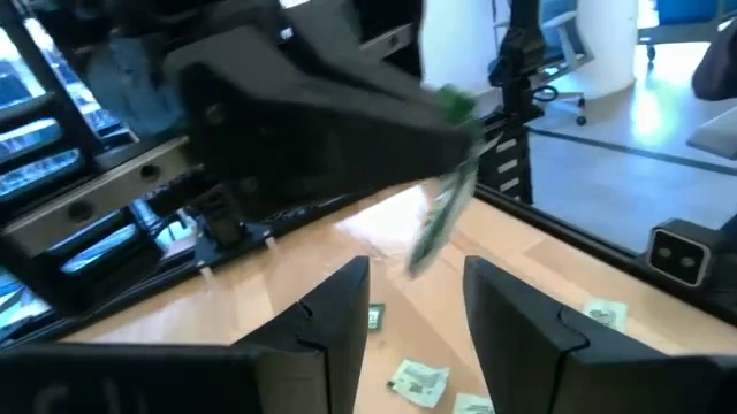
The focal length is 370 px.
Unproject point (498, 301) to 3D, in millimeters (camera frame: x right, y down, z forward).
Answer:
(27, 20, 81)

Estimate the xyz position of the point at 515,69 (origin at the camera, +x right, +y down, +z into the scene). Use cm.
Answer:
(27.8, -27.5, 71.9)

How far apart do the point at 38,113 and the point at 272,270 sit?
1.534 ft

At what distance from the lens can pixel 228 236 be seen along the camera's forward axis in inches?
23.41

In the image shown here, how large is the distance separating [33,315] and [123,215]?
64.9cm

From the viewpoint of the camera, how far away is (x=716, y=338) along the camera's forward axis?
11.24 inches

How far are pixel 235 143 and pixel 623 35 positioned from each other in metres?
3.577

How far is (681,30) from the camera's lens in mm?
3156

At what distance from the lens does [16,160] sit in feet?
0.335

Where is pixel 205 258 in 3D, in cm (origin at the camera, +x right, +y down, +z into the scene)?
(-26.2, 7.4, 58.6)

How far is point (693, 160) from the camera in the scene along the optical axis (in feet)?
6.447

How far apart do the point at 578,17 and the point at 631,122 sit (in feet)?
2.831

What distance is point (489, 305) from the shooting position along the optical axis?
8.5 centimetres

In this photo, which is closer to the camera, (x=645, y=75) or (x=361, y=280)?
(x=361, y=280)

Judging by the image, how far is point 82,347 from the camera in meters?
0.036

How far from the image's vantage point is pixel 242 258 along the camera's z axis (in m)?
0.600

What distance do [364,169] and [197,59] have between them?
0.059 m

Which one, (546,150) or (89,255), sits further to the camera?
(546,150)

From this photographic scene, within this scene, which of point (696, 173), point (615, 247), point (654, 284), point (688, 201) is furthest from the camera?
point (696, 173)

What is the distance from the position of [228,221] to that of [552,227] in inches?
18.31

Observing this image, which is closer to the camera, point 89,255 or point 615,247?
point 89,255

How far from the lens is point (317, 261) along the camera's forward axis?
0.534 m

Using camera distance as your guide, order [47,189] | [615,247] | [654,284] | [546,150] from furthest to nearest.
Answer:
[546,150] > [615,247] > [654,284] > [47,189]
